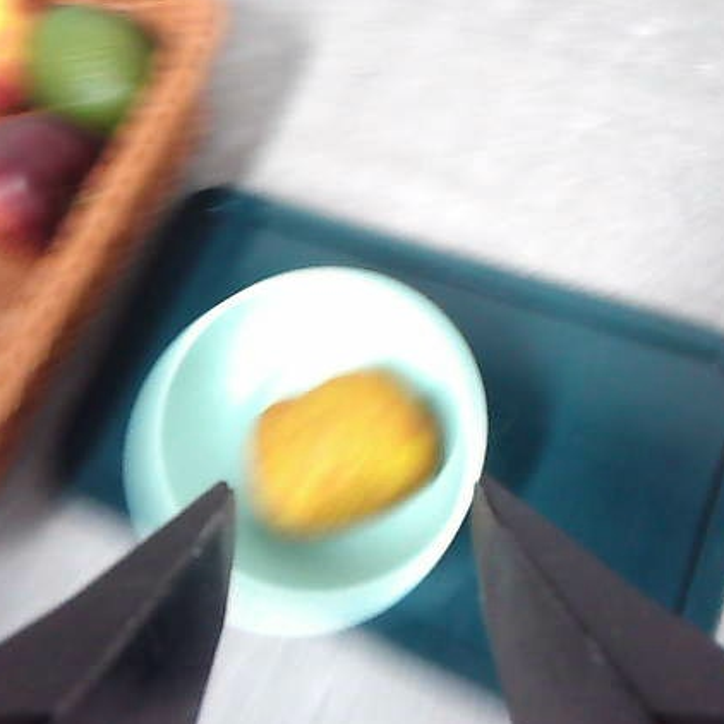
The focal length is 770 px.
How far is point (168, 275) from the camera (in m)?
0.363
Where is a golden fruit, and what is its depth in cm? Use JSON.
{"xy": [90, 67], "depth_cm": 33.3}
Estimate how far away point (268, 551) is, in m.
0.273
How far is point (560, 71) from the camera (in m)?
0.359
